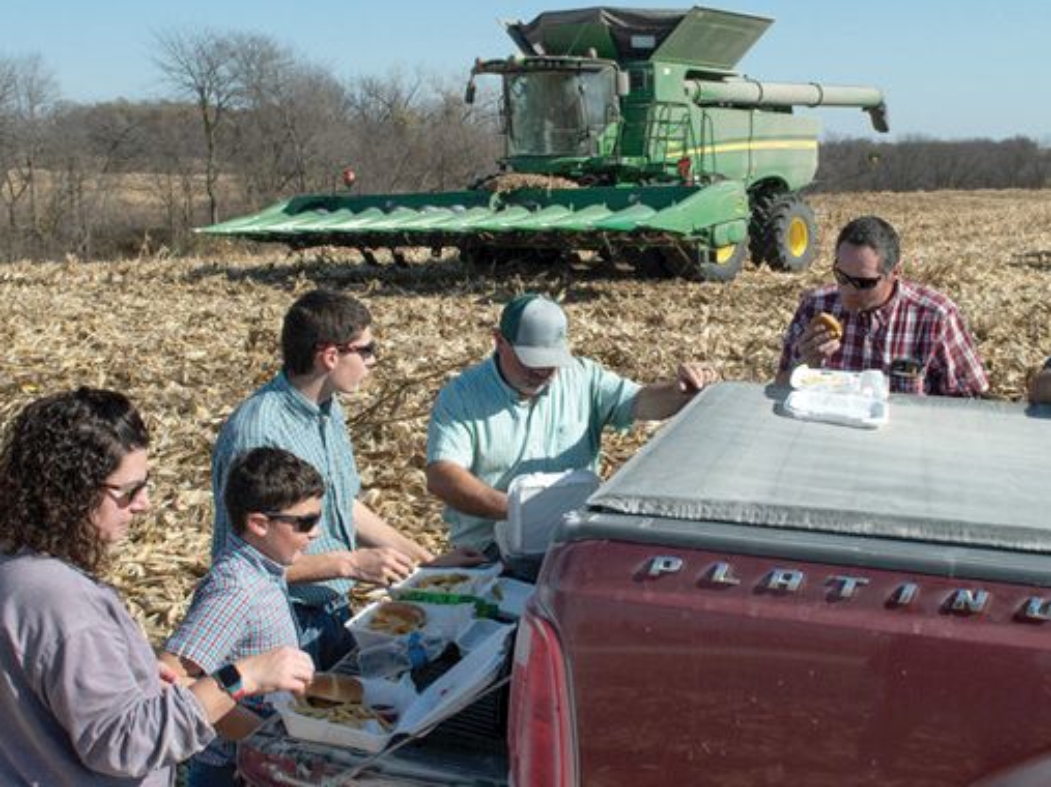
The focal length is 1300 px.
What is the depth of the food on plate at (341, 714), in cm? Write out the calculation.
Edges: (294, 708), (388, 719)
True span ≈ 23.4 cm
Span in the image = √((388 − 294)² + (719 − 708)²) = 95 px
Distance = focal length × true span / span in the image = 1300 × 23.4 / 95 = 320.2 cm
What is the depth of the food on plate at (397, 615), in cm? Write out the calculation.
Edges: (374, 613), (426, 623)
True span ≈ 14.9 cm
Span in the image = √((426 − 374)² + (623 − 613)²) = 53 px
Distance = focal length × true span / span in the image = 1300 × 14.9 / 53 = 365.5 cm
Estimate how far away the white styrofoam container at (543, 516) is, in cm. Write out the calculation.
Edges: (577, 469), (505, 557)
True span ≈ 33.7 cm
Span in the image = √((577 − 505)² + (557 − 469)²) = 114 px
Distance = focal length × true span / span in the image = 1300 × 33.7 / 114 = 384.3 cm
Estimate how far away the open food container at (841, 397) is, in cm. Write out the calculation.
Edges: (784, 397), (889, 403)
True span ≈ 28.5 cm
Span in the image = √((889 − 784)² + (403 − 397)²) = 105 px
Distance = focal length × true span / span in the image = 1300 × 28.5 / 105 = 352.9 cm
